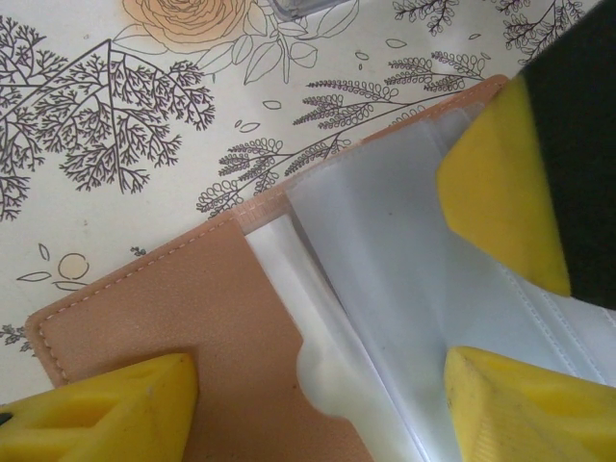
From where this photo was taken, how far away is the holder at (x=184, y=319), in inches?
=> About 3.9 inches.
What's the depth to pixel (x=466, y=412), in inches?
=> About 3.2 inches.
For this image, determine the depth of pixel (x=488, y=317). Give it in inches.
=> About 4.4 inches.
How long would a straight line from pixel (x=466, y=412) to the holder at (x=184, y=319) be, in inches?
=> About 2.8 inches.
